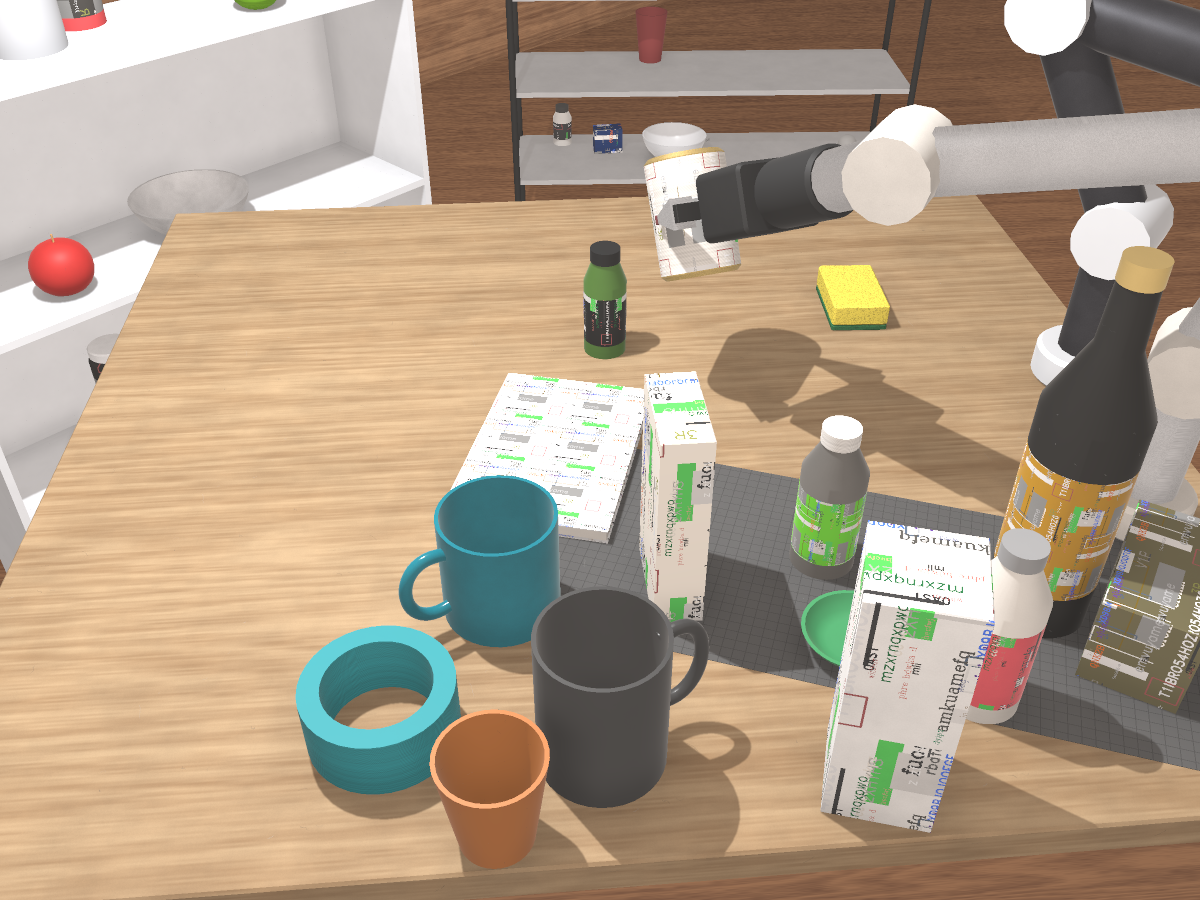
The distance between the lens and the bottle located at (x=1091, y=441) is 74.4 cm.
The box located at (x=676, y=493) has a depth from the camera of 78.6 cm.
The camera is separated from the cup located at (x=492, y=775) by 72.5 cm.
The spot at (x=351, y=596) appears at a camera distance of 88.8 cm.
